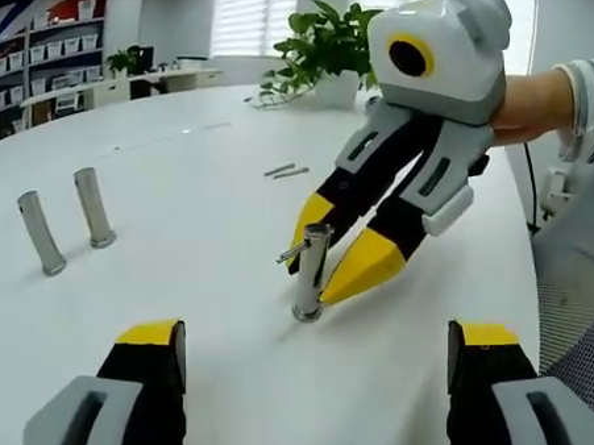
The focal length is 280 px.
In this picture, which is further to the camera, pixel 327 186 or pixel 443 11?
pixel 327 186

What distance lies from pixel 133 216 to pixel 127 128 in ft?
1.279

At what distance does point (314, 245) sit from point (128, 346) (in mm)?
93

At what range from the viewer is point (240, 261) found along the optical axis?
0.206 m

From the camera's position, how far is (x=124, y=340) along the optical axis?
0.256 ft

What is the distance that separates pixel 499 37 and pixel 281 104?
2.503 feet

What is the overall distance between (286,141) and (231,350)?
15.40 inches

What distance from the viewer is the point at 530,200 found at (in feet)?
5.747

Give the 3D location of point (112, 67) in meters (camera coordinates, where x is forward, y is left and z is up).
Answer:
(2.261, 2.109, 1.670)

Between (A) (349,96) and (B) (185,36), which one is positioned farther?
(B) (185,36)

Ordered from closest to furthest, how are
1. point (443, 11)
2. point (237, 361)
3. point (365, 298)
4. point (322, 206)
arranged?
point (443, 11)
point (237, 361)
point (322, 206)
point (365, 298)

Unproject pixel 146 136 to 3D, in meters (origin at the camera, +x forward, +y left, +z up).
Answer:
(0.455, 0.286, 0.157)

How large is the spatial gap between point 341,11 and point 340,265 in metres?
2.903

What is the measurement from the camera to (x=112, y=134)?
45.8cm

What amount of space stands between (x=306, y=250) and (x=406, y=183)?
6.5 centimetres

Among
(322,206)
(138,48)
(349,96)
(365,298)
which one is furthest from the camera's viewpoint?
(138,48)

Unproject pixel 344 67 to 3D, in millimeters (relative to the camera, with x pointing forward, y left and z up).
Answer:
(714, -134, 449)

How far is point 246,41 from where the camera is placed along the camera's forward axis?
3.060 m

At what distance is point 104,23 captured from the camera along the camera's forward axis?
115.32 inches

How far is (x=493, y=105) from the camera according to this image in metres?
0.118

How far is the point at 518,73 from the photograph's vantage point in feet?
4.851

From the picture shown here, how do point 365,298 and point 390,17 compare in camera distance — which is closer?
point 390,17

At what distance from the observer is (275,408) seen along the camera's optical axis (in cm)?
11.5
